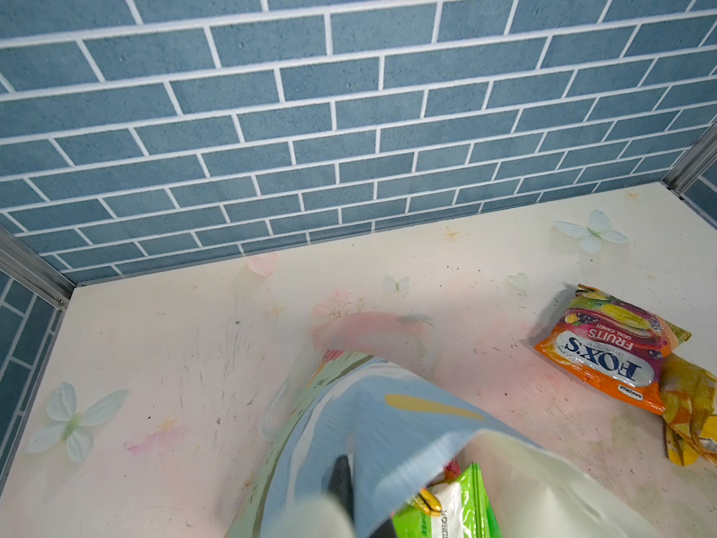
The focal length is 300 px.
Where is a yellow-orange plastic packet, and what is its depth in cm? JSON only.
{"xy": [609, 340], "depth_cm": 37.2}
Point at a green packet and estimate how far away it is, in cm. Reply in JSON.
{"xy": [465, 520], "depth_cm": 18.6}
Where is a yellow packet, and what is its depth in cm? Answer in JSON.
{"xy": [704, 430], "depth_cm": 31.1}
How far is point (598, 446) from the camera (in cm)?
35.8
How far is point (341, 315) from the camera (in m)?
0.46
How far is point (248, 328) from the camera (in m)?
0.46
